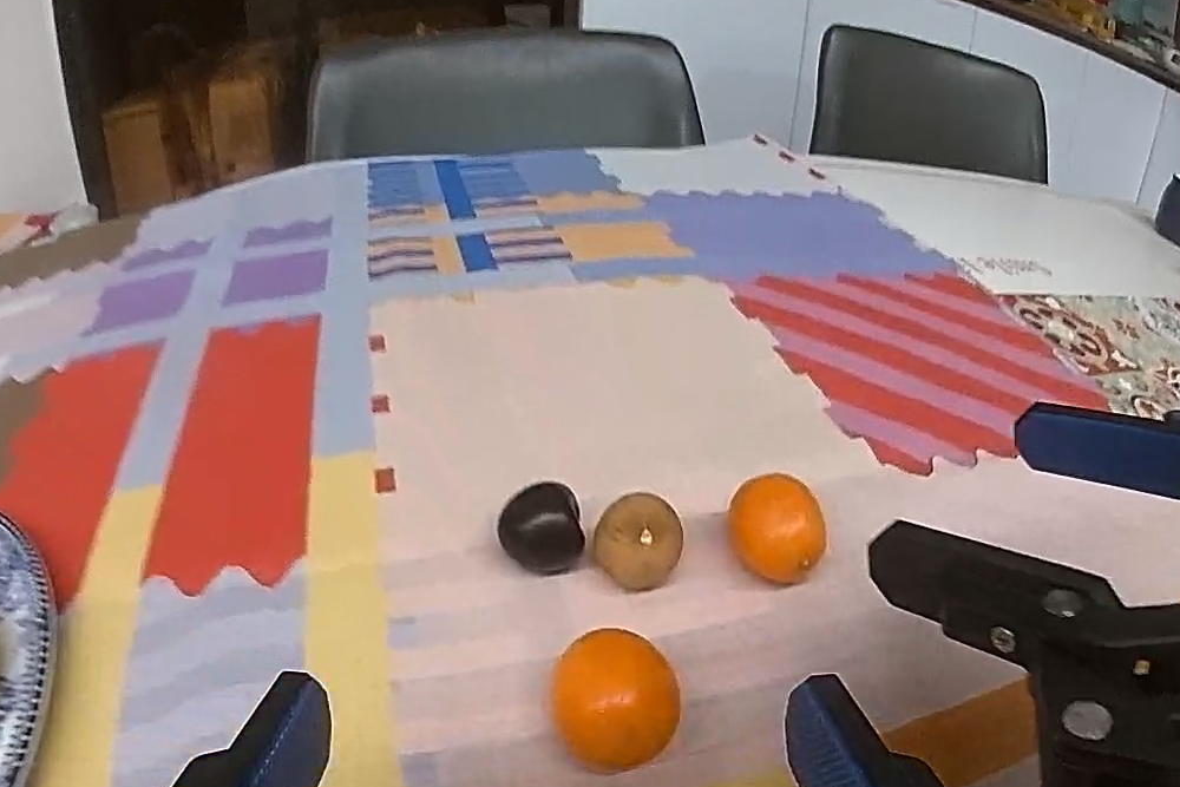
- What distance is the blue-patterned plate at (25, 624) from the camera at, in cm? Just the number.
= 18
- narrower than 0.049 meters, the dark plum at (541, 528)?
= yes
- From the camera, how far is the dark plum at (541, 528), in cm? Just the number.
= 22
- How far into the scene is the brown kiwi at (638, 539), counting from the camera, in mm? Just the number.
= 209
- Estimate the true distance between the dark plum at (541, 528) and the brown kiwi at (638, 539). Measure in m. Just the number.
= 0.03
